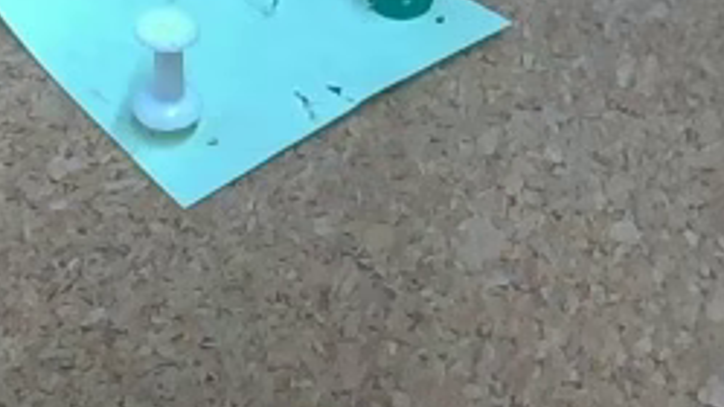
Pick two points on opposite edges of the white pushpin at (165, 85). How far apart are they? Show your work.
Actual span ≈ 1.4 cm
Edge pixels: (165, 7), (165, 132)
Span in pixels = 132 - 7 = 125 px
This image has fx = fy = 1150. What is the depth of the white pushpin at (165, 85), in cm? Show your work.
Distance from the camera = focal length · actual span / span in pixels = 1150 · 1.4 / 125 = 12.9 cm
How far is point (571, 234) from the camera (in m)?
0.125
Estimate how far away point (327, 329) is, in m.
0.117
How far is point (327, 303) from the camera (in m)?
0.119
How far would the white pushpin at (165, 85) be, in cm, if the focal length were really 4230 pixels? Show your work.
Distance from the camera = focal length · actual span / span in pixels = 4230 · 1.4 / 125 = 47.4 cm
